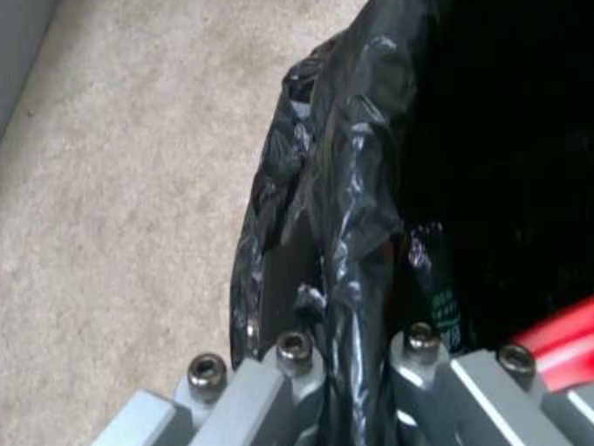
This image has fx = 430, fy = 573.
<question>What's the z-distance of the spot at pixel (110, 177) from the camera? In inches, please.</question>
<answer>Approximately 22.8 inches</answer>
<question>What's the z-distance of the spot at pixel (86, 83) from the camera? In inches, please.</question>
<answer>Approximately 27.1 inches</answer>
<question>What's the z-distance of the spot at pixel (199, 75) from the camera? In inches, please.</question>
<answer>Approximately 25.5 inches</answer>
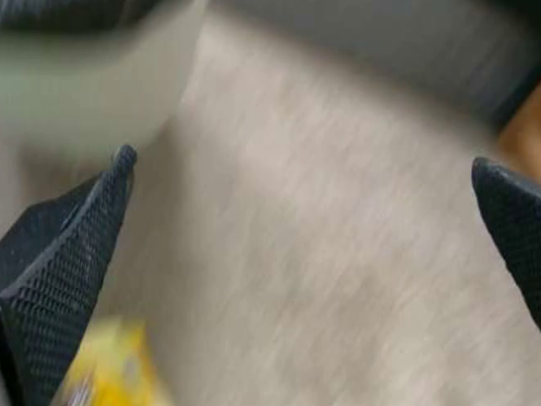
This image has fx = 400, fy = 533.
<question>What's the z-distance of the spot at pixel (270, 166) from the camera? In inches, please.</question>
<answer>Approximately 19.9 inches</answer>
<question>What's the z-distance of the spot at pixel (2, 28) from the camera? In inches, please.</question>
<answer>Approximately 5.4 inches</answer>
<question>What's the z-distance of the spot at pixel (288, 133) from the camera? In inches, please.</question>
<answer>Approximately 21.7 inches</answer>
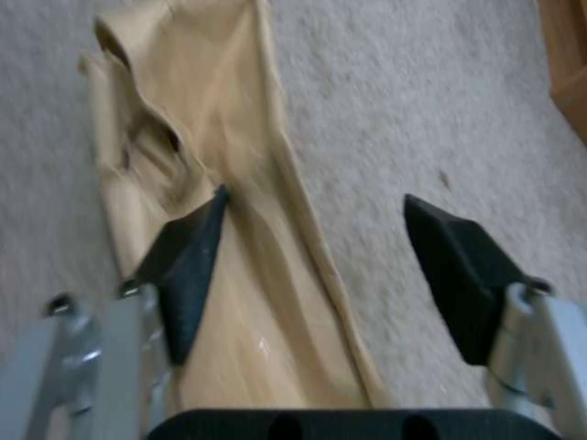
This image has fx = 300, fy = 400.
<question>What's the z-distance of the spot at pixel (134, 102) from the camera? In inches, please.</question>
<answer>Approximately 5.5 inches</answer>
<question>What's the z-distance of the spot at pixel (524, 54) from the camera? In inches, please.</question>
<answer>Approximately 16.3 inches</answer>
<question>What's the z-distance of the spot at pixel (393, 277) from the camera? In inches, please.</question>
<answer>Approximately 8.1 inches</answer>
